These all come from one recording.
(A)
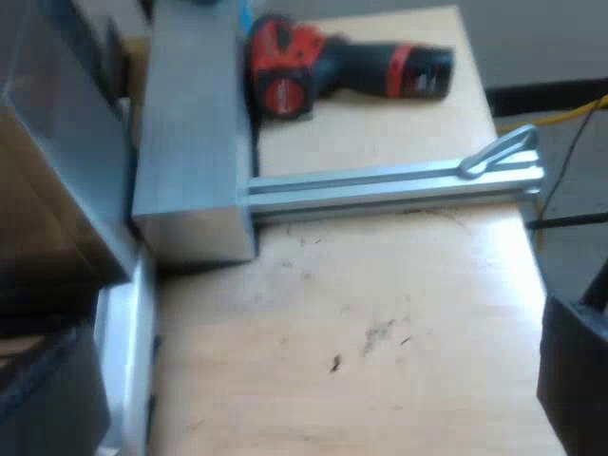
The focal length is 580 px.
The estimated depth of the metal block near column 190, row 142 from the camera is 456 millimetres.
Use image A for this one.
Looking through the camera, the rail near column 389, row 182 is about 480 millimetres away.
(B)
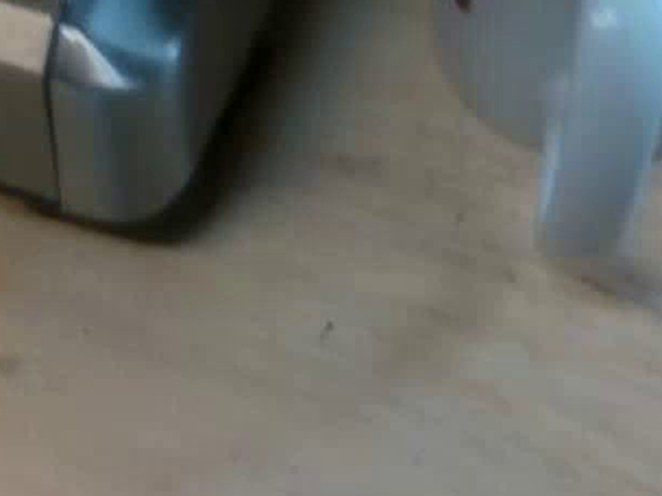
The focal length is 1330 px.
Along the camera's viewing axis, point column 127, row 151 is 272 millimetres out.
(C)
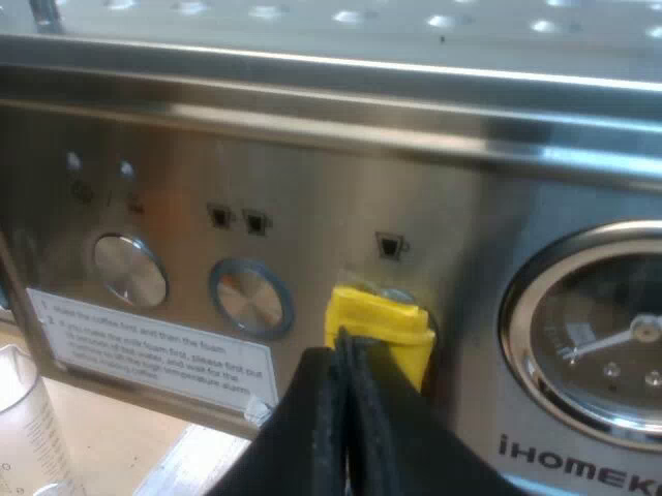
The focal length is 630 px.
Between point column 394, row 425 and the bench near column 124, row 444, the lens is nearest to point column 394, row 425.
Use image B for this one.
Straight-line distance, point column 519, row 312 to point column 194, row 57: 88 millimetres.
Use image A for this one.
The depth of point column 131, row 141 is 455 millimetres.
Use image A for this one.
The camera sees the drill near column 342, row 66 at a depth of 566 millimetres.
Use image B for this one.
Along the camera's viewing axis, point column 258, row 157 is 314 millimetres out.
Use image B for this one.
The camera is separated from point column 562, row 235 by 255 millimetres.
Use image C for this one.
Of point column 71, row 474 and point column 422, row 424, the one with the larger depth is point column 71, row 474.
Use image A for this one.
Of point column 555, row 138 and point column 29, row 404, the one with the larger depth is point column 555, row 138.
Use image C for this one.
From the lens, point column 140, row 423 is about 470 millimetres away.
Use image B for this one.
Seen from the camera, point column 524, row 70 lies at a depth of 288 millimetres.
